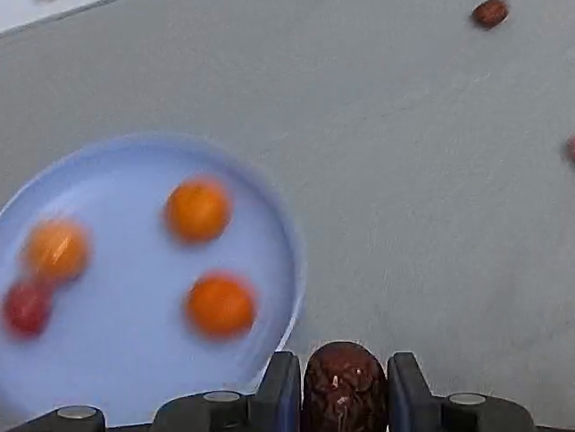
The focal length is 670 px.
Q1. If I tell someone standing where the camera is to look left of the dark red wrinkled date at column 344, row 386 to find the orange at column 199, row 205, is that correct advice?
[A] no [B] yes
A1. [B]

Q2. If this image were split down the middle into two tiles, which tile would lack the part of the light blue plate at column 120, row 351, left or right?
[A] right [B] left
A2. [A]

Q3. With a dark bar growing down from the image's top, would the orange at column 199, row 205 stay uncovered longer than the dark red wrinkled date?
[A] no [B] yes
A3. [A]

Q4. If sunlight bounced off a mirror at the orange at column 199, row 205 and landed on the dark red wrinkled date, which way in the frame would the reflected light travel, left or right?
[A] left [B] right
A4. [B]

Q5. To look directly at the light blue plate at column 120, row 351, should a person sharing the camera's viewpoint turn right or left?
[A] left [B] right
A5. [A]

